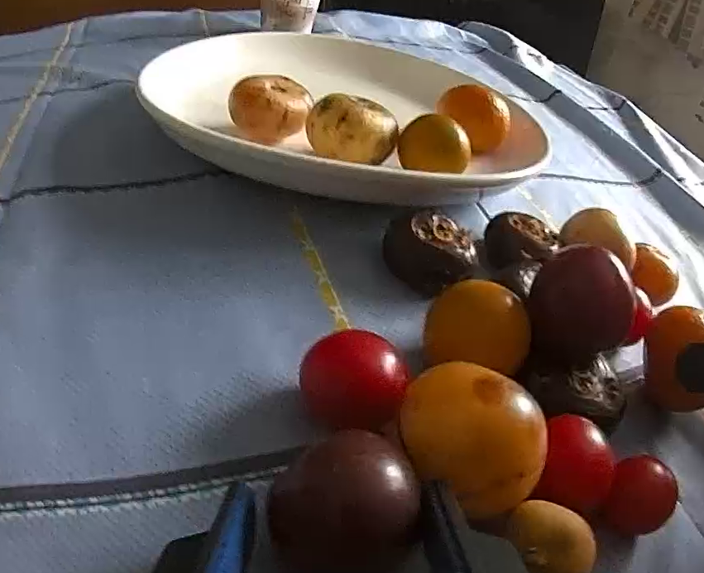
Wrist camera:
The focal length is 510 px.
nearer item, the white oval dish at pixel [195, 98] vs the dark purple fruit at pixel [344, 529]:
dark purple fruit
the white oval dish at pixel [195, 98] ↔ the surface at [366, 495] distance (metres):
0.28
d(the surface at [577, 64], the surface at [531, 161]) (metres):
1.59
